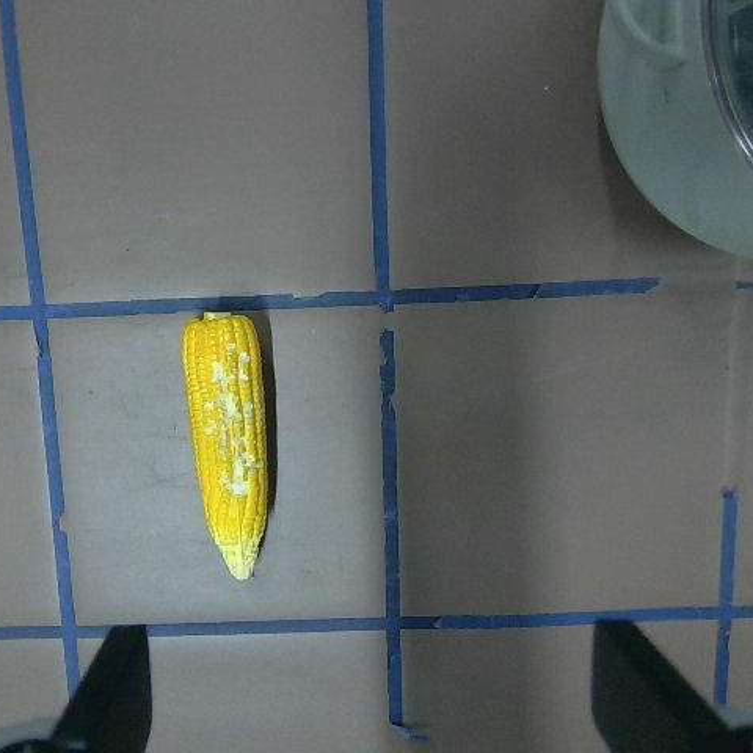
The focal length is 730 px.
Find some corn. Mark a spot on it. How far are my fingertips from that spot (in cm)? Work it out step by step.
Where the fingertips would meet: at (365, 640), depth ≈ 16.0 cm
Corn: at (221, 364), depth ≈ 45.4 cm
Ahead = object depth − fingertip depth = 45.4 − 16.0 = 29.4 cm
Right of the fingertips ≈ -6.6 cm
Down from the fingertips ≈ -6.7 cm
Distance = √(ahead² + right² + down²) = √(29.4² + (-6.6)² + (-6.7)²) = 30.9 cm
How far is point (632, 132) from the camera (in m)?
0.407
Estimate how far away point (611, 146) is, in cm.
47.3
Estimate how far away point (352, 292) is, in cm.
49.2
